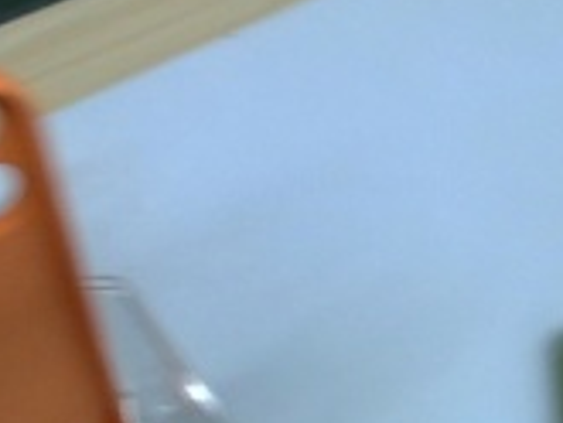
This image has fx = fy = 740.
Is it the spot at 288,417 or the spot at 462,278 that's closer to the camera? Answer in JSON. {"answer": "spot at 288,417"}
The spot at 404,127 and the spot at 138,254: which of them is farther from the lens? Answer in JSON. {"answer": "spot at 404,127"}
please estimate depth for the spot at 482,148
I need it in centimeters. Answer in JSON. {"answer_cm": 36.5}
What distance separates the spot at 523,97 from the camera (centimeters)? Answer in JSON. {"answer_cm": 39.0}
